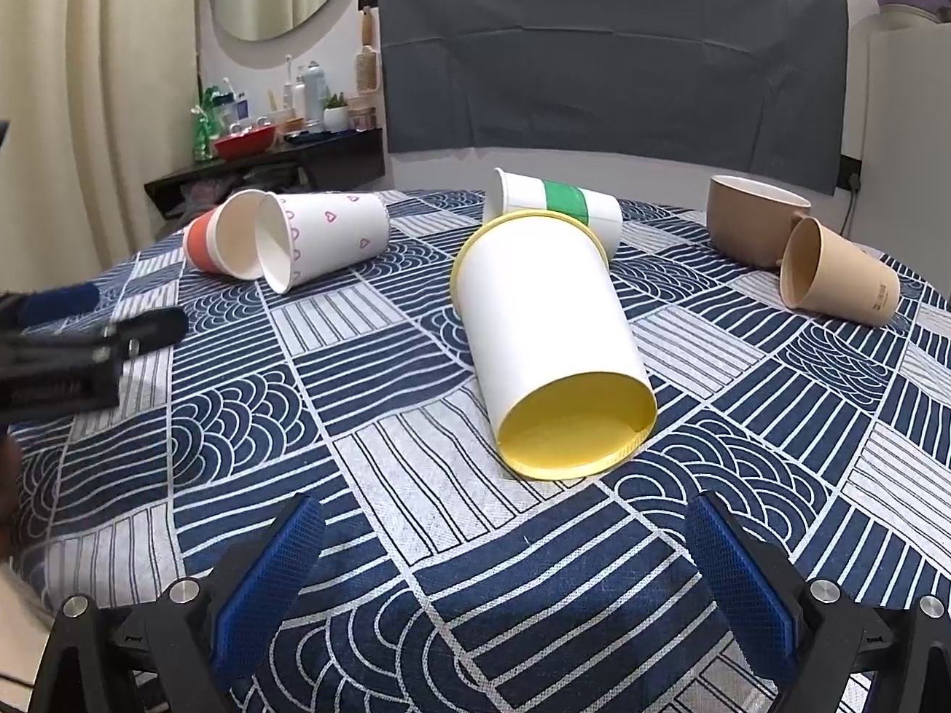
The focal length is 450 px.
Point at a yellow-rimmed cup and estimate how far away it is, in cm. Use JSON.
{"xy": [552, 353], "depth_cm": 13.1}
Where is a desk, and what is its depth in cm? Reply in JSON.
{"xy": [865, 506], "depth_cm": 13.1}
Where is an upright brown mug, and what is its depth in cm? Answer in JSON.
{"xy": [756, 215], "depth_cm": 31.0}
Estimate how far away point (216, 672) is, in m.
0.05
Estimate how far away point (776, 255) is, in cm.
32.2
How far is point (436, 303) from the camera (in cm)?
27.3
